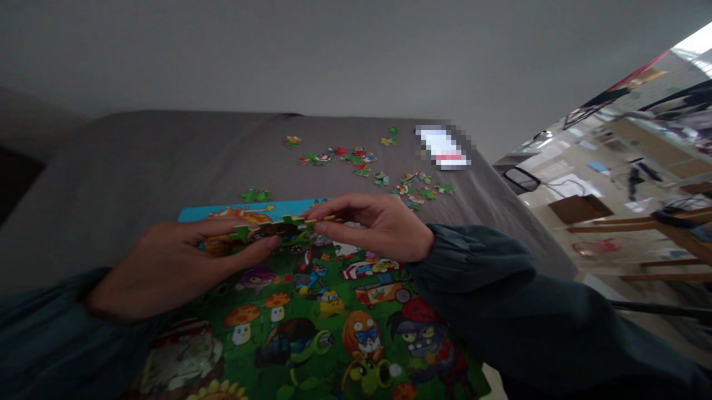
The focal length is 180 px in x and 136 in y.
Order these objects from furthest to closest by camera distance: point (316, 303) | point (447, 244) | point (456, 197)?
point (456, 197)
point (316, 303)
point (447, 244)

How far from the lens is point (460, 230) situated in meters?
0.189

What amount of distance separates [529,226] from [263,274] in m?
0.429

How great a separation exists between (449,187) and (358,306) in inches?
11.37

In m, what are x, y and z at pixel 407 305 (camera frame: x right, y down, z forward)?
(0.053, 0.161, 0.206)

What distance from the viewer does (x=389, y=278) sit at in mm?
221

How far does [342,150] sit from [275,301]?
31.0 centimetres

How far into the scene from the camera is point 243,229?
14.7 centimetres

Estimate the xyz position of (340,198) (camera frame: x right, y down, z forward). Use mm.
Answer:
(-18, -3, 160)

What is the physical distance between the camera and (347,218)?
208mm

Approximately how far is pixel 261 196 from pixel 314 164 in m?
0.110

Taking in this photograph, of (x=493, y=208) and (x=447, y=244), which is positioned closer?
(x=447, y=244)

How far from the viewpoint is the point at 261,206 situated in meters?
0.247

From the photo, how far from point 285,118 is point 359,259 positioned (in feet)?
1.215

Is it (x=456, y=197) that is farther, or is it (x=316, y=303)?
(x=456, y=197)

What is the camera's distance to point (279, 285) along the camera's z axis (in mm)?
194

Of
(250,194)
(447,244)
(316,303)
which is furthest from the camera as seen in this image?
(250,194)

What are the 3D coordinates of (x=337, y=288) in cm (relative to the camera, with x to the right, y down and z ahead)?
(-2.7, 13.4, 20.4)

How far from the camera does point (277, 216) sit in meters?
0.238

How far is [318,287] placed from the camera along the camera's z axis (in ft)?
0.658

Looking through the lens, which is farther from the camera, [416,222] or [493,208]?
[493,208]

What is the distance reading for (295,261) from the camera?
0.692ft

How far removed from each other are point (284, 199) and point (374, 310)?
21.8 cm
